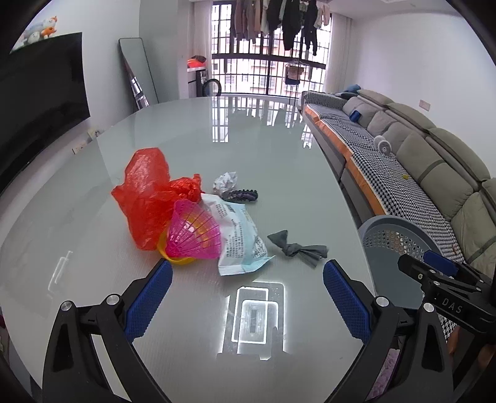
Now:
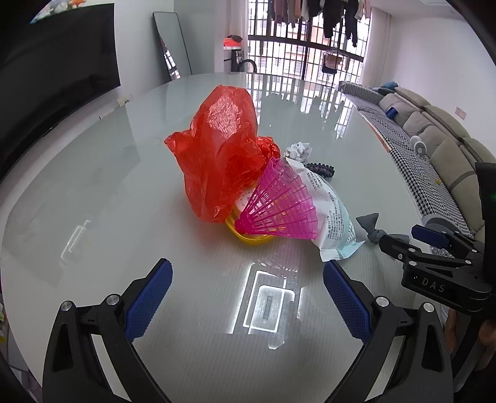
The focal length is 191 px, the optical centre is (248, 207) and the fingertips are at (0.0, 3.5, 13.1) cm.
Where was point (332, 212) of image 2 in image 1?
[232, 235]
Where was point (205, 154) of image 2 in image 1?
[131, 203]
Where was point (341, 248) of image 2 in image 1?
[249, 263]
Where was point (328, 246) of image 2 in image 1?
[229, 263]
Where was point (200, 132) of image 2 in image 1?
[128, 187]
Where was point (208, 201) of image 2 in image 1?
[136, 236]
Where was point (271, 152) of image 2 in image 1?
[191, 190]
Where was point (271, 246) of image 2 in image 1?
[196, 264]
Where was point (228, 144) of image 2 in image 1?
[143, 196]
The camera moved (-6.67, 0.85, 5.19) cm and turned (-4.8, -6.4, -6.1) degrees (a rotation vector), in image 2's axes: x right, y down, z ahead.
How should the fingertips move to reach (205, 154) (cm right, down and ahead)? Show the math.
Same point in image 1: (131, 203)
Lens distortion: too large to triangulate
Depth by eye ≈ 11.4 cm
Right of the camera ≈ -2.7 cm
Down from the camera ≈ -3.3 cm
From the fingertips = (right, down, depth) - fingertips = (-2.7, -3.3, 11.4) - (0.0, 3.5, 13.1) = (-2.7, -6.8, -1.7) cm
Between the fingers? no
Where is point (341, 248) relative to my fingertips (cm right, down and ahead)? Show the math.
Same point in image 1: (249, 263)
Lens distortion: too large to triangulate
Depth by eye ≈ 14.8 cm
Right of the camera ≈ 8.1 cm
Down from the camera ≈ 3.6 cm
From the fingertips = (right, down, depth) - fingertips = (8.1, 3.6, 14.8) - (0.0, 3.5, 13.1) = (8.1, 0.1, 1.7) cm
Between the fingers? no
